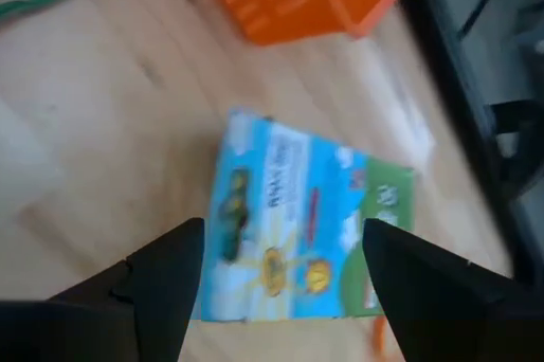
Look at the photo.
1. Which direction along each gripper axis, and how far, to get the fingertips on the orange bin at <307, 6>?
0.9 cm right, 6.8 cm up, 3.5 cm forward
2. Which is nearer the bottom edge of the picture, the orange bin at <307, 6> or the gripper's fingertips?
the gripper's fingertips
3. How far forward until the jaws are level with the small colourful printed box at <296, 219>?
2.2 cm
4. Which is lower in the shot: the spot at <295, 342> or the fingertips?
the spot at <295, 342>
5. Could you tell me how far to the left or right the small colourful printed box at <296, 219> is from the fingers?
0.7 cm right
